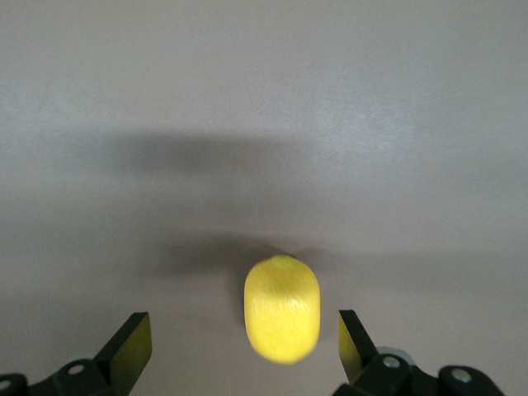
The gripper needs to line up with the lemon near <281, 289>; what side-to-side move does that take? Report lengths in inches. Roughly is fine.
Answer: 1 inch to the right
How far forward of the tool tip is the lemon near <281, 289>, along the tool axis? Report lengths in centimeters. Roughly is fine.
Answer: roughly 6 centimeters
